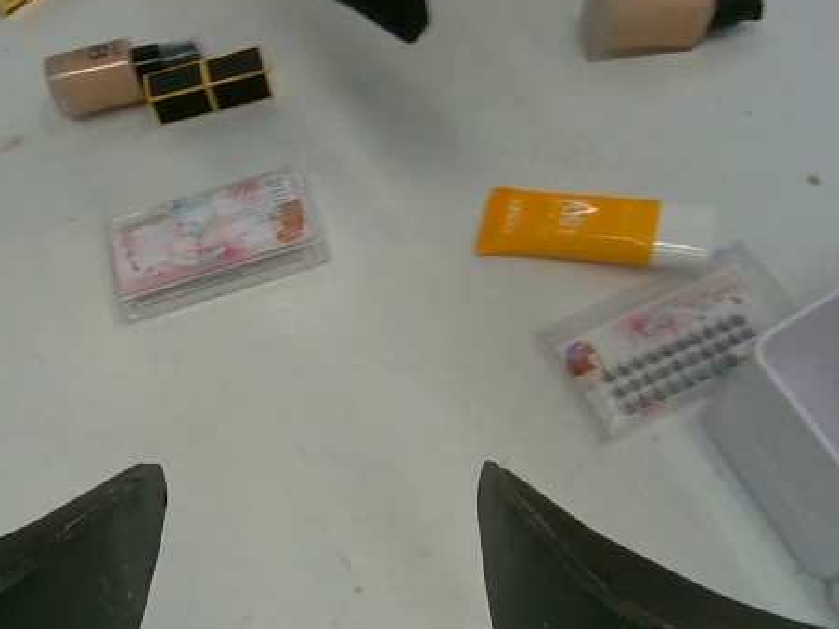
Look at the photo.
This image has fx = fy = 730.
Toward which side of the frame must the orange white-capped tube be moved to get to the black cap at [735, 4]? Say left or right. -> right
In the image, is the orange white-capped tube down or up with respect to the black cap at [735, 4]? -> down
